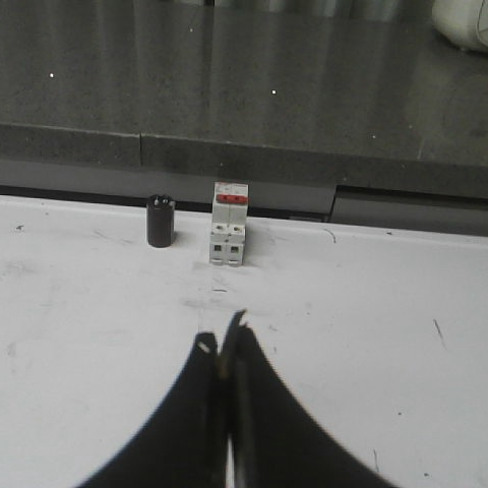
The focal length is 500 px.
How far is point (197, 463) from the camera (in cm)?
6.6
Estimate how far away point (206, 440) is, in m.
0.072
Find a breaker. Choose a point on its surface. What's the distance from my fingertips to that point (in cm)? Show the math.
Where the fingertips would meet: pixel (230, 369), depth ~ 11.7 cm
Breaker: pixel (231, 195), depth ~ 50.3 cm
Forward = object depth - fingertip depth = 50.3 - 11.7 = 38.6 cm
Right of the fingertips ~ 1.1 cm
Down from the fingertips ~ -6.9 cm
Straight-line distance = sqrt(forward**2 + right**2 + down**2) = sqrt(38.6**2 + 1.1**2 + (-6.9)**2) = 39.2 cm
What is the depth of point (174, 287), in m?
0.497
